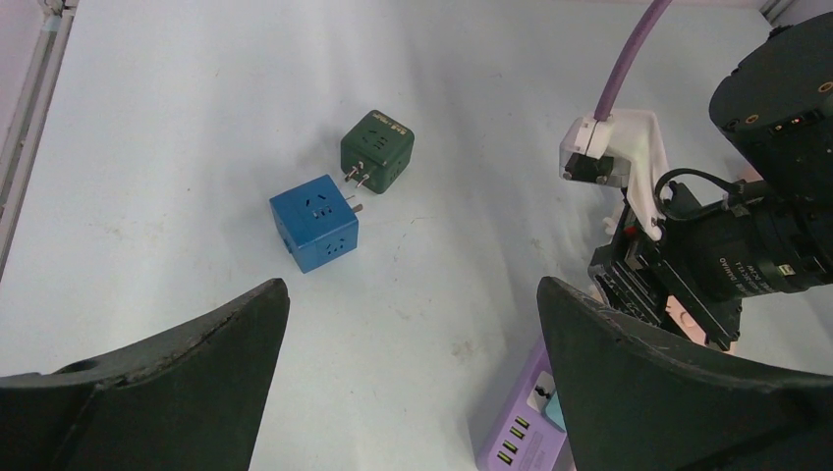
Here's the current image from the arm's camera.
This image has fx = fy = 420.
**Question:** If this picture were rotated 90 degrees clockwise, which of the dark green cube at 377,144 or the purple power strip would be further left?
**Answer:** The purple power strip.

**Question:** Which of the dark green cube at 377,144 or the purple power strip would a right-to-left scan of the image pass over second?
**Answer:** The dark green cube.

